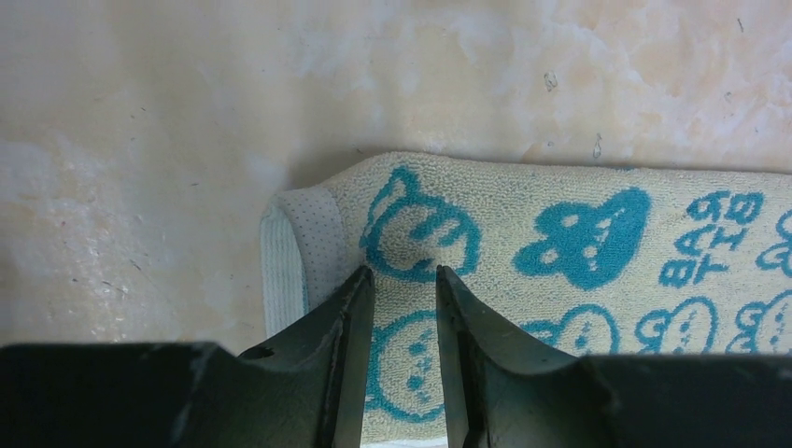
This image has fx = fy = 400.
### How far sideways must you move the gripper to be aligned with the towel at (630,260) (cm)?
right: 10.6 cm

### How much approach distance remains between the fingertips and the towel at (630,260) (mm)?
26 mm

